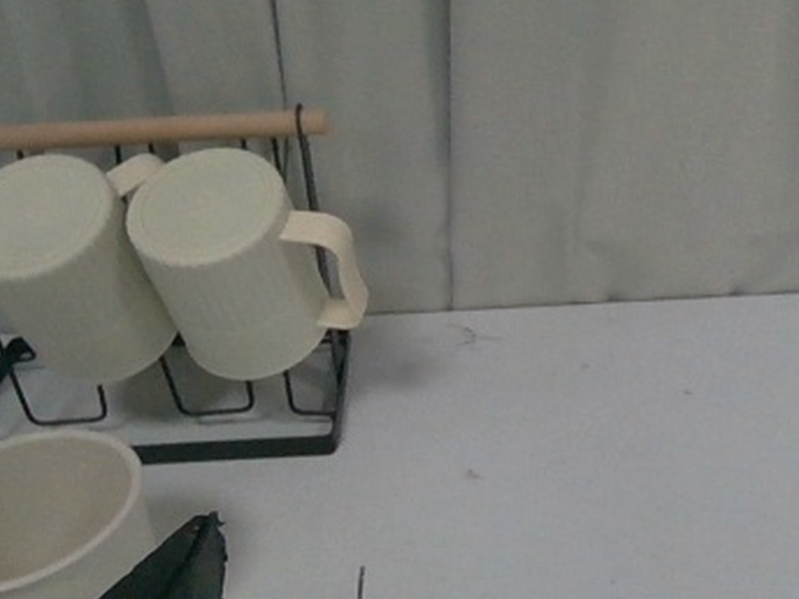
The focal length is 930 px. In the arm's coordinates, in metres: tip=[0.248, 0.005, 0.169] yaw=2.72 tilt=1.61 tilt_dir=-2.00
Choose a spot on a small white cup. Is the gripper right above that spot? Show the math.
Small white cup: at (26, 528)
Where the gripper would land: below the image
Gap right in the image ~ -0.223 m
Gap up in the image ~ 0.242 m
Image right, in the arm's axes = (cos(yaw), sin(yaw)) = (cos(2.72), sin(2.72)) = (-0.912, 0.409)
Image up, in the arm's axes = (-sin(yaw), cos(yaw)) = (-0.409, -0.912)
Move = gap right * image right + gap up * image up = -0.223 * (-0.912, 0.409) + 0.242 * (-0.409, -0.912) = (0.104, -0.312) m
Target = tip + move = (0.248, 0.005) + (0.104, -0.312) = (0.352, -0.307) m
Length of the move = sqrt(0.104**2 + (-0.312)**2) = 0.329 m
Lined up (within 0.02 m)? 0.329 >= 0.02, so no
